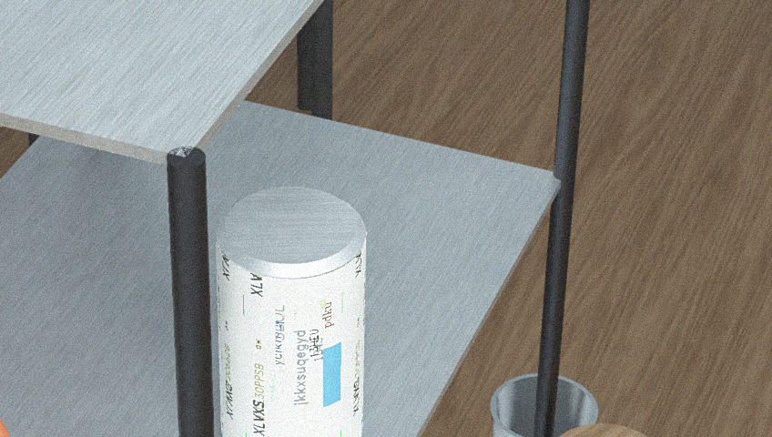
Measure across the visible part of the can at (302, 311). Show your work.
True size ≈ 6.5 cm
Endpoints: (218, 311), (364, 311)
Size in pixels = 364 − 218 = 146 px
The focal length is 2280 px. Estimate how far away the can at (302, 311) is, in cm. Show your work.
Distance from the camera = focal length × true size ÷ size in pixels = 2280 × 6.5 ÷ 146 = 101.5 cm
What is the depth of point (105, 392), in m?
1.092
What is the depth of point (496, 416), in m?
1.410
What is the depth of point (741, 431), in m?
2.919
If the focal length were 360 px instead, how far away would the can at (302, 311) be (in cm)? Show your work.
Distance from the camera = focal length × true size ÷ size in pixels = 360 × 6.5 ÷ 146 = 16.0 cm
